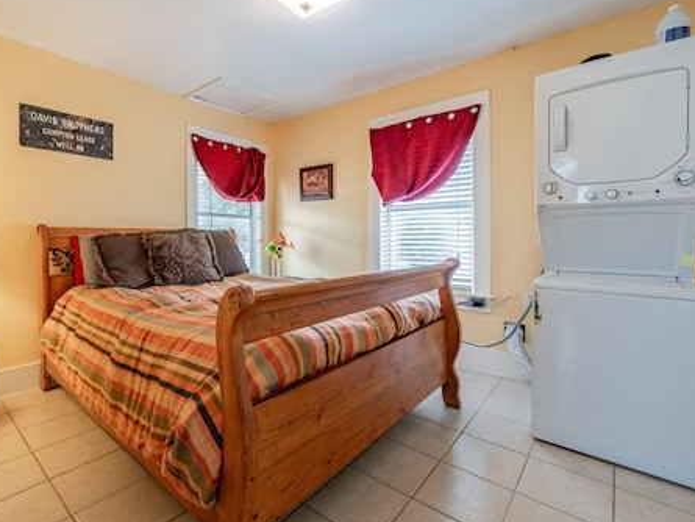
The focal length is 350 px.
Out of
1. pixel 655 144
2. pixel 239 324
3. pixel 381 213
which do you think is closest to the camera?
pixel 239 324

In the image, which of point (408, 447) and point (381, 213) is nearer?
point (408, 447)

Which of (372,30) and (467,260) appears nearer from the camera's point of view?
(372,30)

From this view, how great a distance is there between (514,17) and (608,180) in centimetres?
128

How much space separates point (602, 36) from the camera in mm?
2474

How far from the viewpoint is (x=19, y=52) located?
83.8 inches

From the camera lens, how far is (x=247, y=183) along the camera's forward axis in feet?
12.1

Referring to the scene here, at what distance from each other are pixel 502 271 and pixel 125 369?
101 inches

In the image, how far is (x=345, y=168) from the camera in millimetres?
3553

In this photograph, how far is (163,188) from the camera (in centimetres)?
299

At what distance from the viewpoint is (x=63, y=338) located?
189cm

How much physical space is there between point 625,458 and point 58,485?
8.25ft

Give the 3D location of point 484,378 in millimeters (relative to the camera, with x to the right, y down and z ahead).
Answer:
(985, 881, 2790)

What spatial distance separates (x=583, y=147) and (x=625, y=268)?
0.62 metres

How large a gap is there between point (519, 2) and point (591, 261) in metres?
1.55

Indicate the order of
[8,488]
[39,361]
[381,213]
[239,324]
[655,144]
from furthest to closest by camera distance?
[381,213] > [39,361] > [655,144] > [8,488] > [239,324]

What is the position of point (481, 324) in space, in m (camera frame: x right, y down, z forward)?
(1.01, 0.50, 2.93)

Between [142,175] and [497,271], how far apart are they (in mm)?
3016

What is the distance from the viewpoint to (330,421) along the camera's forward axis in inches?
51.4

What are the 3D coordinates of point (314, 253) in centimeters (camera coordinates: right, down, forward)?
(-40, -8, 380)

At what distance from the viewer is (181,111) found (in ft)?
10.2

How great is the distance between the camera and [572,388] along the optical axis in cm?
187
